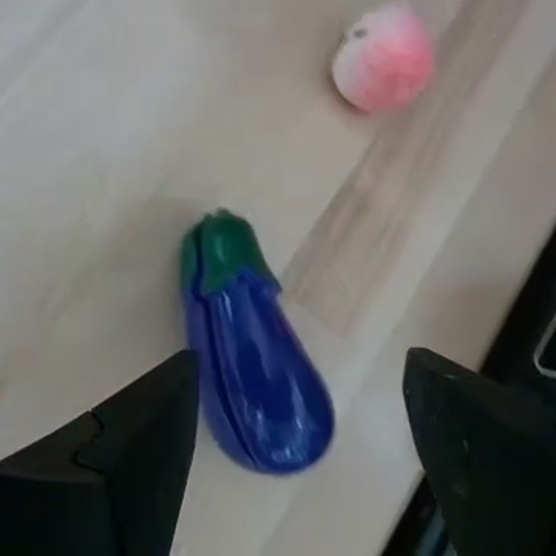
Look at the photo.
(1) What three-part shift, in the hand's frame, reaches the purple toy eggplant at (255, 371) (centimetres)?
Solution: 0.7 cm to the left, 0.8 cm down and 1.4 cm forward
